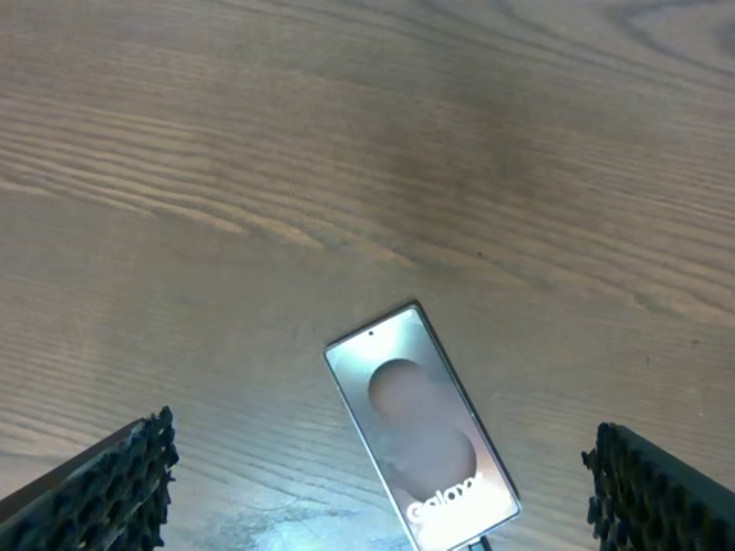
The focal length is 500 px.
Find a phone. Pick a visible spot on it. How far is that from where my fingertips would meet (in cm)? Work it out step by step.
Where the fingertips would meet: at (387, 451), depth ~ 9.5 cm
Phone: at (447, 484), depth ~ 35.1 cm
Ahead = object depth - fingertip depth = 35.1 - 9.5 = 25.6 cm
Right of the fingertips ~ 4.0 cm
Down from the fingertips ~ 11.4 cm
Total distance = sqrt(ahead**2 + right**2 + down**2) = sqrt(25.6**2 + 4.0**2 + 11.4**2) = 28.3 cm
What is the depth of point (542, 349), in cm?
37.1
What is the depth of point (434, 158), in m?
0.40
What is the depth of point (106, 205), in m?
0.39
